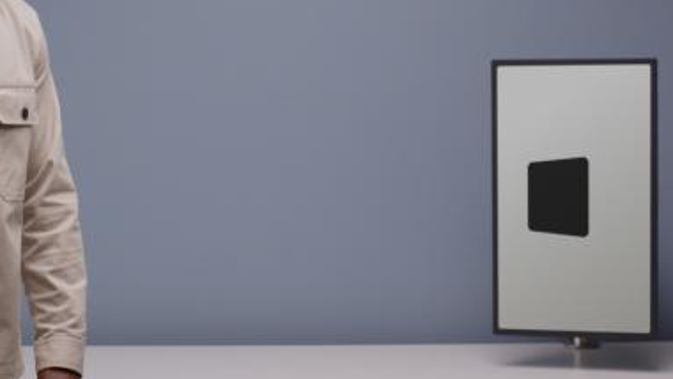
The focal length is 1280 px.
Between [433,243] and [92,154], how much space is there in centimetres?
71

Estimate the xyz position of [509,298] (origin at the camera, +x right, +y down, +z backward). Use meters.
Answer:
(0.31, 0.20, -2.35)

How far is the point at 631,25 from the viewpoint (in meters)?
2.59

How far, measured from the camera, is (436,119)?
2.59 meters

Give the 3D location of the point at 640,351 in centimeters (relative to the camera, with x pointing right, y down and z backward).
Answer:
(58, 31, -248)

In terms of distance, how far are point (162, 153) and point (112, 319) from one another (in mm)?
353

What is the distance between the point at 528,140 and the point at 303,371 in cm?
58

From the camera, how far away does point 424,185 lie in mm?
2601

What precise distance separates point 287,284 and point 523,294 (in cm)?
51

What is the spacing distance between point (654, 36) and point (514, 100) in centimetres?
44

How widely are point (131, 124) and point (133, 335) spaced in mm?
428

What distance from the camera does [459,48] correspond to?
2.58 m

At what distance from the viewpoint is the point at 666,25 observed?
2.60 m

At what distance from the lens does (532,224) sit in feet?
7.63

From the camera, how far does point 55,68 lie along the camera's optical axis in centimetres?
253

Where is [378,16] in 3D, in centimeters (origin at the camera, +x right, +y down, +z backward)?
(8, -35, -257)

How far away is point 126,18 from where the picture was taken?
2539 millimetres

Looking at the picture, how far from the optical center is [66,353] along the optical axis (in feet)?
5.63
